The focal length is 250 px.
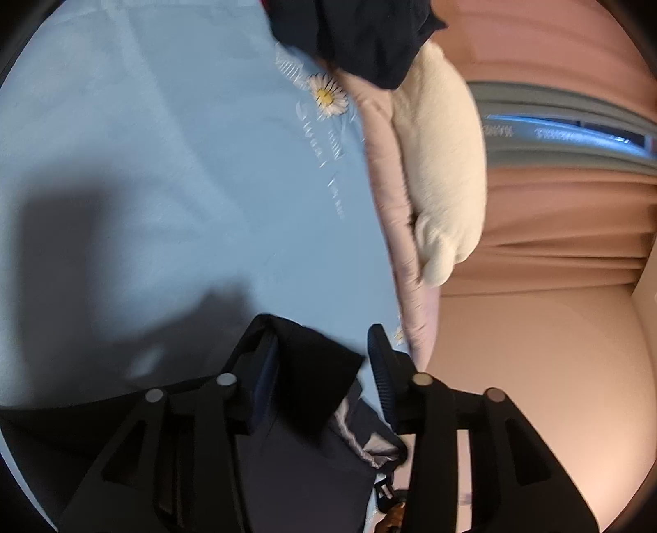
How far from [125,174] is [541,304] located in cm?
172.7

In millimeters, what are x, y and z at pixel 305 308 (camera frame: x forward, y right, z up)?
(251, -23, -40)

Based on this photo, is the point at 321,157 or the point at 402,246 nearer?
the point at 321,157

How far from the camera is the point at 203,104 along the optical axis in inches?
4.96

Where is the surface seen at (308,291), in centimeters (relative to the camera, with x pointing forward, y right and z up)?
(25.6, -2.1, -2.3)

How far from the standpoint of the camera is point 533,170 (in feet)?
2.516

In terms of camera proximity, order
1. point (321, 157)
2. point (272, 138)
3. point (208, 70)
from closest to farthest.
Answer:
1. point (208, 70)
2. point (272, 138)
3. point (321, 157)

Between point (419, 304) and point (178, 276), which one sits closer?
point (178, 276)

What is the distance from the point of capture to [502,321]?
3.836ft

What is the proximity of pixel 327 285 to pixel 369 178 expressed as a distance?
0.216m

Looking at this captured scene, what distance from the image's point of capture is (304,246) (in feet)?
0.807

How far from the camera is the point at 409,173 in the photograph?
0.400 m

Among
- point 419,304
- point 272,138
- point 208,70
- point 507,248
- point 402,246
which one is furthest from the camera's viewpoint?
point 507,248

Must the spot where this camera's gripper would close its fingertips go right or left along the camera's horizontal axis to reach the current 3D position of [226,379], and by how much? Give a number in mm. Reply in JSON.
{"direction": "left", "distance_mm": 34}

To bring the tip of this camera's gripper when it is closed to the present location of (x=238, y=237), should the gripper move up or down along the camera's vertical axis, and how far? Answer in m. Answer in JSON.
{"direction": "up", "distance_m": 0.057}

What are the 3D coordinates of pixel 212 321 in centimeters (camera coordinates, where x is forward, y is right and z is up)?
(14.6, -7.4, -3.3)

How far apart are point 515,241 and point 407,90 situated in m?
1.137

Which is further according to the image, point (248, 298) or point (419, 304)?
point (419, 304)

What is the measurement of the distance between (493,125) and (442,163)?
2.357 feet

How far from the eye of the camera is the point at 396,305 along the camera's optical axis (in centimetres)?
59.8

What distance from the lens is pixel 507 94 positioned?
599 mm

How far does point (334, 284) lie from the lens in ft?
1.005

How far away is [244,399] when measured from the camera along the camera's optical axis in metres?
0.069

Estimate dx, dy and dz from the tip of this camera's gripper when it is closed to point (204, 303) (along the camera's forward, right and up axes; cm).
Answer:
(1.0, -7.6, 1.4)

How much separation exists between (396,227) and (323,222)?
0.765 feet

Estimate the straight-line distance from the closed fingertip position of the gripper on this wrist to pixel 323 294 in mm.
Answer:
153

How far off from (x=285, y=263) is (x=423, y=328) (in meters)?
0.598
